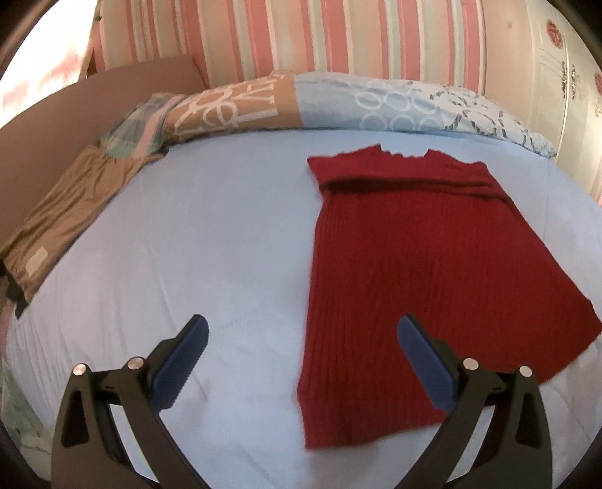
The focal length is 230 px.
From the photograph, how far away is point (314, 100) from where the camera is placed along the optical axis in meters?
0.65

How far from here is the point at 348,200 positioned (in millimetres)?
362

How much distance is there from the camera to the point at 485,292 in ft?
0.67

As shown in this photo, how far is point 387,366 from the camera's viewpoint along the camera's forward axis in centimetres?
16.7

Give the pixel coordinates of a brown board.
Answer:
[124,87]

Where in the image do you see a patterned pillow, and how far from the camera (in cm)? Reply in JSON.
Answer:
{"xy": [395, 105], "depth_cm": 61.5}

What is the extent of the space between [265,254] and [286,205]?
0.11 m

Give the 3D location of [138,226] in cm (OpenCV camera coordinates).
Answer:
(-33.8, -4.2, 39.1)

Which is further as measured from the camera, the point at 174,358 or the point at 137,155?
the point at 137,155

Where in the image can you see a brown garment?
[71,210]

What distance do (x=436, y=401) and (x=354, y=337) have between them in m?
0.13

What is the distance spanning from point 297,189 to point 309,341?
0.28 m

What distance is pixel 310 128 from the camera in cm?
71.2

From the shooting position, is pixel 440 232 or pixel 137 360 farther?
pixel 440 232

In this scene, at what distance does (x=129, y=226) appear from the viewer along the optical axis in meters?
0.40

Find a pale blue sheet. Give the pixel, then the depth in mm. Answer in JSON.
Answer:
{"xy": [196, 240], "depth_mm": 335}

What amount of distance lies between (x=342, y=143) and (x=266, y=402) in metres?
0.60

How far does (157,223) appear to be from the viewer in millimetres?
386

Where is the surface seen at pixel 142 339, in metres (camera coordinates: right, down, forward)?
(-0.189, 0.109, 0.211)

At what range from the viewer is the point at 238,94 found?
0.69 meters

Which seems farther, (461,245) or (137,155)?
(137,155)
